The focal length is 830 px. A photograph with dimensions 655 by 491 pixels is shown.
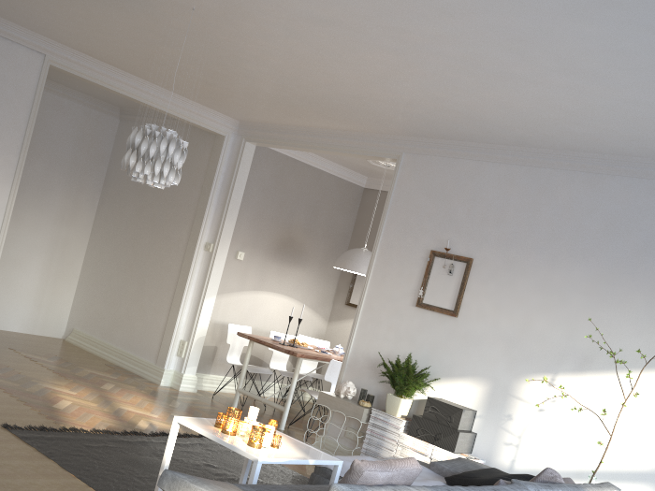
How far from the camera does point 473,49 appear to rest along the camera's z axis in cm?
433

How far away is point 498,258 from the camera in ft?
20.6

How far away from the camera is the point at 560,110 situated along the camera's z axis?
16.5 ft

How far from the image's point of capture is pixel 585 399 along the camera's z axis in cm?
562

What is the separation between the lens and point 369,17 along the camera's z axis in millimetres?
4263

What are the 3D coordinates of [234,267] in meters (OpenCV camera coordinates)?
(-0.99, 0.23, 8.79)

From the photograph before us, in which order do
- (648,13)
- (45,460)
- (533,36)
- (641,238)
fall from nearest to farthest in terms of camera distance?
(648,13)
(533,36)
(45,460)
(641,238)

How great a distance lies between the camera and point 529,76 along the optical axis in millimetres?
4540

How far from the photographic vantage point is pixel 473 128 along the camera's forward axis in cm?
607

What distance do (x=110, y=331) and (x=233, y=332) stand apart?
1529 mm

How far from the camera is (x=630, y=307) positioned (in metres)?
5.57

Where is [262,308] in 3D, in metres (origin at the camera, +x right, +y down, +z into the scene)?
(-0.73, 0.70, 9.20)

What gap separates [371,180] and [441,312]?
375 cm

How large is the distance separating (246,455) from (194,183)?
489 centimetres

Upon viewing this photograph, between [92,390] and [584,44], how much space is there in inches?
199

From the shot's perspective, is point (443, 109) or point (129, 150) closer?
point (129, 150)

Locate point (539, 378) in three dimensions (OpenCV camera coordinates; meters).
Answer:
(1.49, 0.94, 5.87)

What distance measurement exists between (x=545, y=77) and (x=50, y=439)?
370cm

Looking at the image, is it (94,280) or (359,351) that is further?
(94,280)

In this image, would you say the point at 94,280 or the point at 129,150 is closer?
the point at 129,150

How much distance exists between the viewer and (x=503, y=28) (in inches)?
155

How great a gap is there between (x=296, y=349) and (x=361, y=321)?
1.18 m

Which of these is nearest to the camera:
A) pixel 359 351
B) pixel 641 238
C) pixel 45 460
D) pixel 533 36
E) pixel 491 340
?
pixel 533 36
